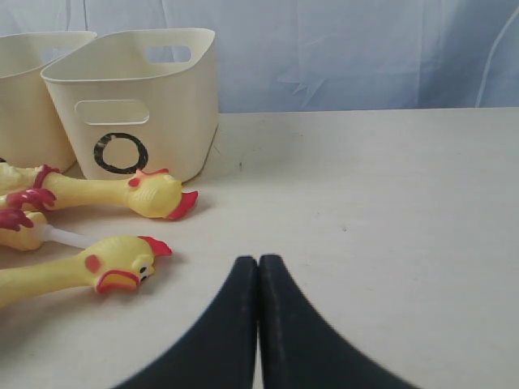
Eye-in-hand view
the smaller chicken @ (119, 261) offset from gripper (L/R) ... Left 115 mm
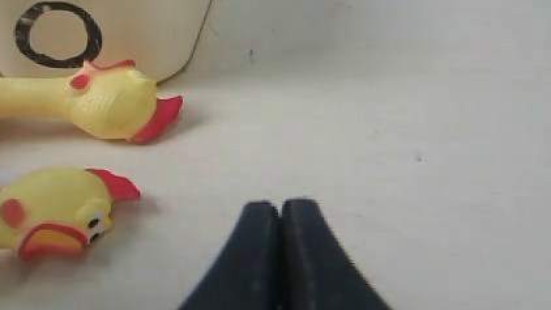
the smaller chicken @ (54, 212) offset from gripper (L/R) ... Left 116 mm
